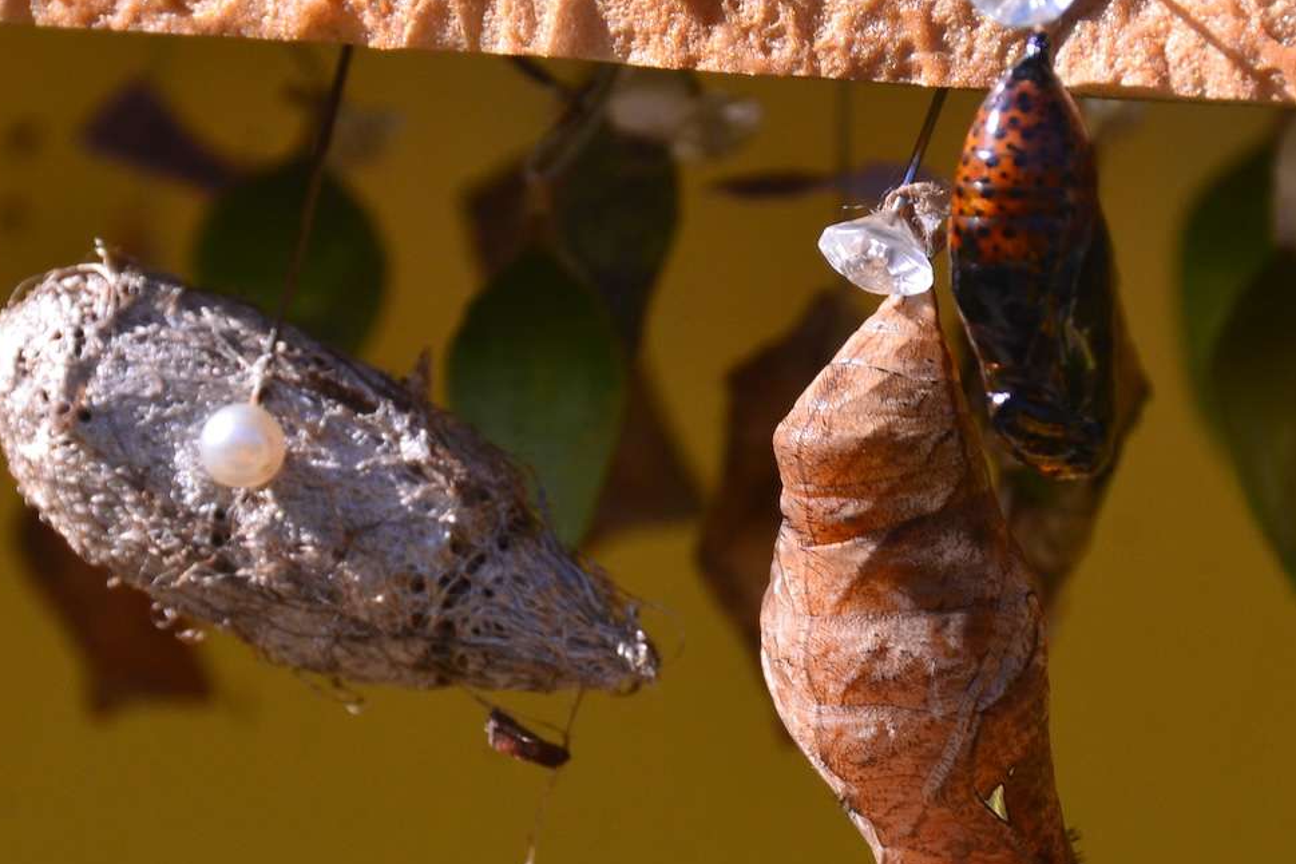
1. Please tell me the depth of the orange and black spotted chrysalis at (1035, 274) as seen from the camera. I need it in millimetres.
211 millimetres, roughly.
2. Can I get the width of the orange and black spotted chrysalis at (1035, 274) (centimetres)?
1.0 centimetres, roughly.
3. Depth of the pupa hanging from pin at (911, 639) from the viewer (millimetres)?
Somewhere near 220 millimetres.
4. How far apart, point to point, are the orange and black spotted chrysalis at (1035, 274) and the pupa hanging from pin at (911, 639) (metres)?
It comes to 0.026 metres.
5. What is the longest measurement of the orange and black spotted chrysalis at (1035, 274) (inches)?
About 1.1 inches, I think.
